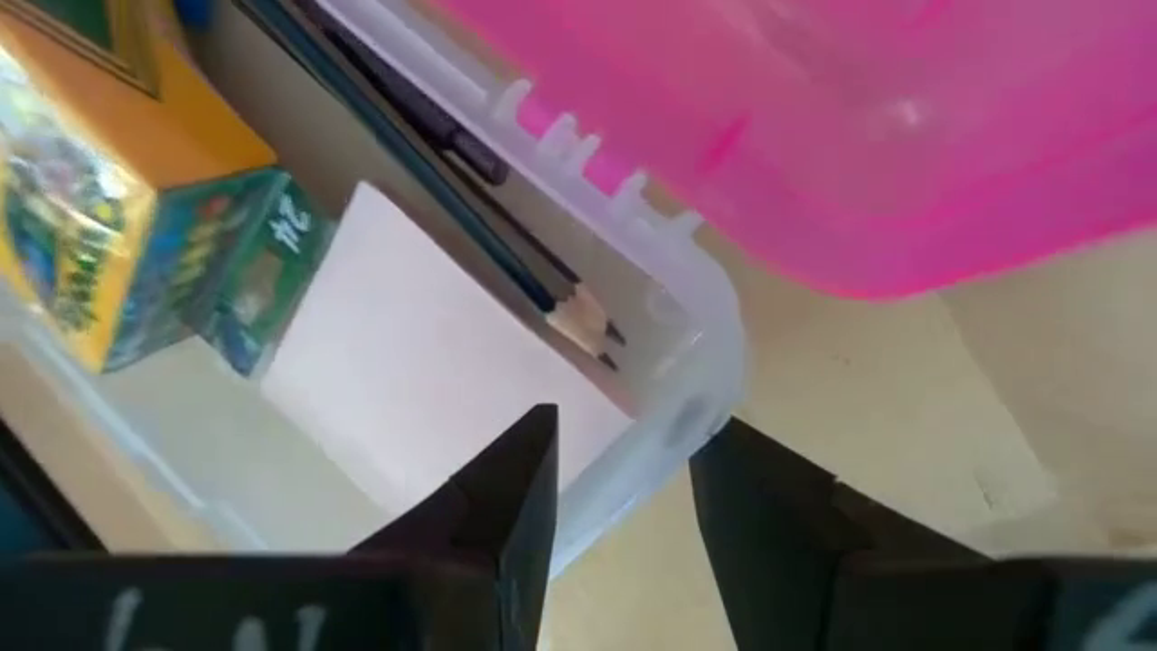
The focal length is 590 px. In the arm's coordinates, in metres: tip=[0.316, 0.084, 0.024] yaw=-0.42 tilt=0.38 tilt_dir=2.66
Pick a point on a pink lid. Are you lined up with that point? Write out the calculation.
Pink lid: pixel (906, 141)
Going straight down, the gripper lands at: (672, 361)
Error right in the image: about 0.040 m
Error up in the image: about 0.050 m
Image right, in the arm's axes = (cos(yaw), sin(yaw)) = (cos(-0.42), sin(-0.42)) = (0.913, -0.408)
Image up, in the arm's axes = (-sin(yaw), cos(yaw)) = (0.408, 0.913)
Move = error right * image right + error up * image up = 0.040 * (0.913, -0.408) + 0.050 * (0.408, 0.913) = (0.057, 0.029) m
Goal = tip + move = (0.316, 0.084) + (0.057, 0.029) = (0.373, 0.113) m
Distance to move = sqrt(0.057^2 + 0.029^2) = 0.064 m
Lined up (within 0.02 m)? 0.064 >= 0.02, so no
